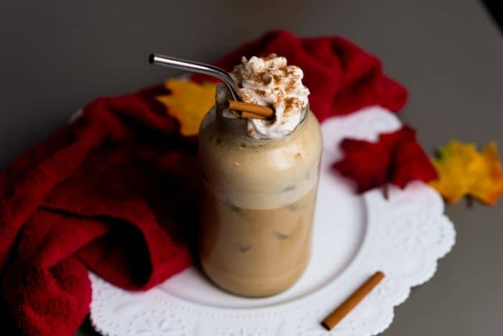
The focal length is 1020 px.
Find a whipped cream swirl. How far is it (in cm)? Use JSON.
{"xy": [272, 93], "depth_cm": 66.2}
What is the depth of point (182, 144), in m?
0.825
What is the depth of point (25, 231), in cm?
74.5
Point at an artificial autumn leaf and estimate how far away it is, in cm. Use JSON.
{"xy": [385, 160], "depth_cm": 83.5}
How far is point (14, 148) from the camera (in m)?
0.850
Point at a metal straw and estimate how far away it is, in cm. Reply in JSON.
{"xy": [197, 70], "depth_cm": 64.4}
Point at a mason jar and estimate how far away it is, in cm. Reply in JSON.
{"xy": [256, 203], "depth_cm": 68.9}
